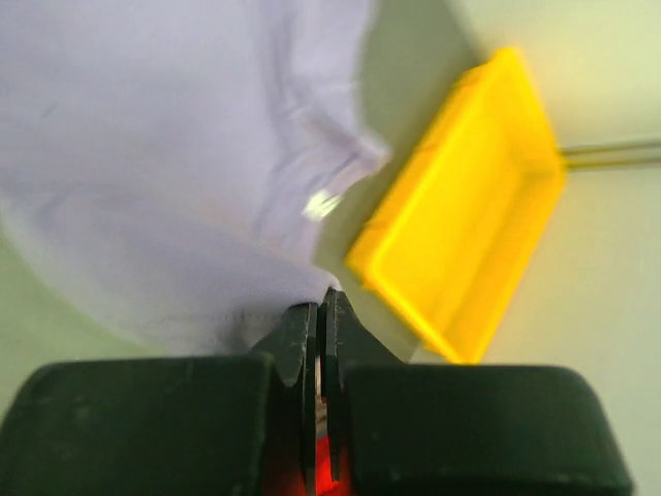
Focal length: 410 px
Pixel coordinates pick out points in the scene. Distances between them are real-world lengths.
The straight-line distance between the spot at pixel x=549, y=479 and the spot at pixel x=297, y=80 is 430 millimetres.
The range from the camera to the spot at pixel x=67, y=288 is 308 millimetres.
In this image, the depth of the spot at pixel x=124, y=339 is roughly 335 millimetres.
The distance separating the spot at pixel x=67, y=288 and the spot at pixel x=597, y=157 is roughly 705 millimetres.
Relative to the camera, the spot at pixel x=549, y=479 sits at a depth of 28 millimetres.
The range from the camera to the spot at pixel x=597, y=157 is 615 millimetres.
